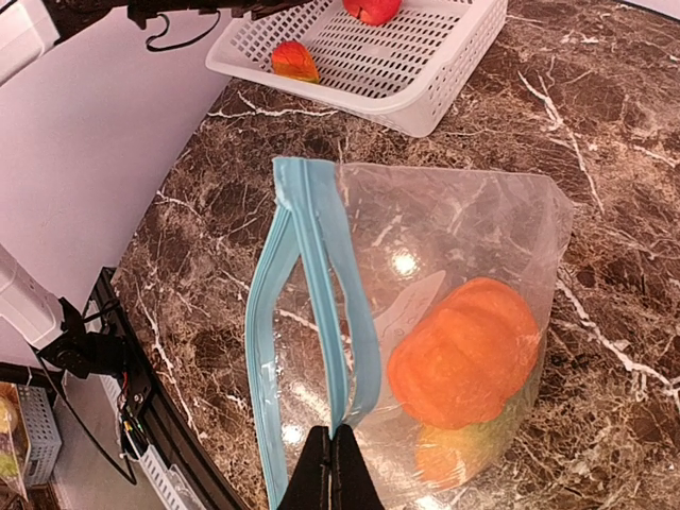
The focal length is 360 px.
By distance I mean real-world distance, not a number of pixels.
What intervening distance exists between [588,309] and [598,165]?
0.124m

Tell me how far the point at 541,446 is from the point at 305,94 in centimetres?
34.2

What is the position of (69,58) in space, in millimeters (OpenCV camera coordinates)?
(-400, -302, 402)

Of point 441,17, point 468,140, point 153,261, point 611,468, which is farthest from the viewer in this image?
point 153,261

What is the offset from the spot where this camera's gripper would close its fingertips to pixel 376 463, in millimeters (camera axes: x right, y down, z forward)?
(38, 122, 176)

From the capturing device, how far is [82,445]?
1.675 ft

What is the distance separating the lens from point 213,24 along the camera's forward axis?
1.734 feet

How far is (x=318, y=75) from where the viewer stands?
42.0 cm

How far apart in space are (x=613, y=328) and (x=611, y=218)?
0.289 feet

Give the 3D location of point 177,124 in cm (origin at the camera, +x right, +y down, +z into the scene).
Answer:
(-27.0, -23.2, 58.0)

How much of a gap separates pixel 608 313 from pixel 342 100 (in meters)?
0.262

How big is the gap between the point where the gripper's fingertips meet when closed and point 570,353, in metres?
0.222

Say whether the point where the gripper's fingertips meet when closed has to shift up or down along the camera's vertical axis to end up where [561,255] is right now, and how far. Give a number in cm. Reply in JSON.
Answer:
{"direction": "up", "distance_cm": 5.2}

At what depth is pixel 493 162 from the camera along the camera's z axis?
0.977 ft

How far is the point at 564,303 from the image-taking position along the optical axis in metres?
0.236

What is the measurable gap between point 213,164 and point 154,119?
0.546 feet

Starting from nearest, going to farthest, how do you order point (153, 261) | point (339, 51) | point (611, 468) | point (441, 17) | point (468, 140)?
point (611, 468) < point (468, 140) < point (441, 17) < point (339, 51) < point (153, 261)

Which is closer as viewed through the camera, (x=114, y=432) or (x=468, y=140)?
(x=468, y=140)

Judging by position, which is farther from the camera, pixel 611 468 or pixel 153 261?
pixel 153 261

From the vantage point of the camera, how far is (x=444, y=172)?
31.7cm

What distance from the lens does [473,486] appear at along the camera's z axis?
22.8cm

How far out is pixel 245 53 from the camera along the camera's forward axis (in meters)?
0.447

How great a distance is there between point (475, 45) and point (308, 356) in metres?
0.336

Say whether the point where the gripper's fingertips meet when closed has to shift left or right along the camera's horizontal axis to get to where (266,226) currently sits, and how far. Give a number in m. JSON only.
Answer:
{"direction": "left", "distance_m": 0.074}

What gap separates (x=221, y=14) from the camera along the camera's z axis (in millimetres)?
526

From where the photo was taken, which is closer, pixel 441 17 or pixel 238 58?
pixel 441 17

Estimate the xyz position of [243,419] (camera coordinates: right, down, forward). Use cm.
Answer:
(-9.1, 17.3, 35.2)
